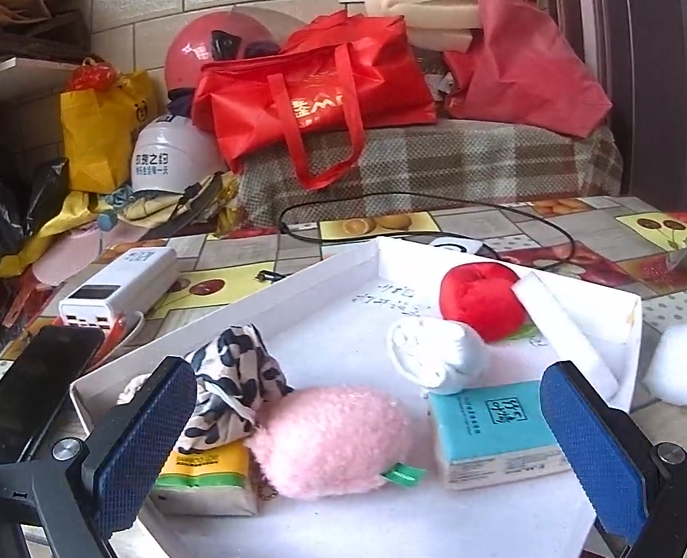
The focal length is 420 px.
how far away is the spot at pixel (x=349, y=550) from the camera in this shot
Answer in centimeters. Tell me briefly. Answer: The distance between the lens and the spot at pixel (x=349, y=550) is 15.3 centimeters.
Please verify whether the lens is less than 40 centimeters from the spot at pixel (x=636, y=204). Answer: No.
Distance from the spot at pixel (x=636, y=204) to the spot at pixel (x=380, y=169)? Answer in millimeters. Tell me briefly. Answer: The spot at pixel (x=380, y=169) and the spot at pixel (x=636, y=204) are 444 millimeters apart.
